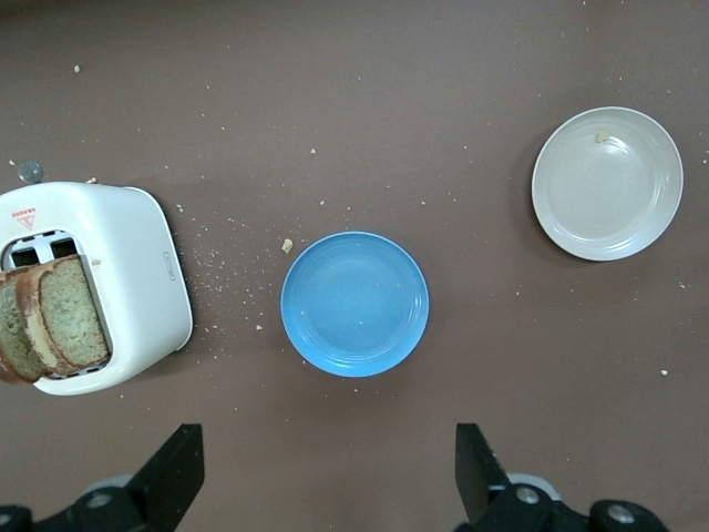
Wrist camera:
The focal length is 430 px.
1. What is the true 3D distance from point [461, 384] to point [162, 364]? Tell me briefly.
Point [461, 384] and point [162, 364] are 42.6 cm apart.
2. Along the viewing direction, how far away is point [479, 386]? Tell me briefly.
Measured from the camera, point [479, 386] is 60.8 cm away.
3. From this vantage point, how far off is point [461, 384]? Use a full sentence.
The estimated depth of point [461, 384] from the camera is 60.8 cm.
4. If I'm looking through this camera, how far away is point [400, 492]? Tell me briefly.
The depth at point [400, 492] is 62.8 cm.
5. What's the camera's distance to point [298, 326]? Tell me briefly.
The camera sees point [298, 326] at a depth of 58.7 cm.
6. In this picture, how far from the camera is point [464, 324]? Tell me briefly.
The photo places point [464, 324] at a depth of 59.8 cm.
